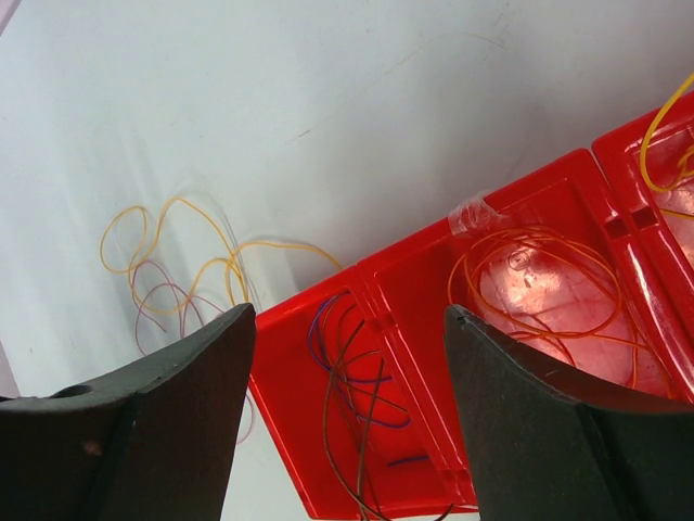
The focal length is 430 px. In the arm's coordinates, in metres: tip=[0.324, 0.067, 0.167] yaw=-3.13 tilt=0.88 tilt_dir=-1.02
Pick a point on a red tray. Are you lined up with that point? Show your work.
Red tray: at (666, 236)
Where the gripper would land if it went straight down: (444, 269)
Error right in the image ~ 0.093 m
Error up in the image ~ 0.025 m
Image right, in the arm's axes = (cos(yaw), sin(yaw)) = (cos(-3.13), sin(-3.13)) = (-1.000, -0.012)
Image up, in the arm's axes = (-sin(yaw), cos(yaw)) = (0.012, -1.000)
Move = error right * image right + error up * image up = 0.093 * (-1.000, -0.012) + 0.025 * (0.012, -1.000) = (-0.093, -0.026) m
New position = tip + move = (0.324, 0.067) + (-0.093, -0.026) = (0.231, 0.041) m
Distance to move = sqrt((-0.093)**2 + (-0.026)**2) = 0.097 m
Lined up (within 0.02 m)? 0.097 >= 0.02, so no
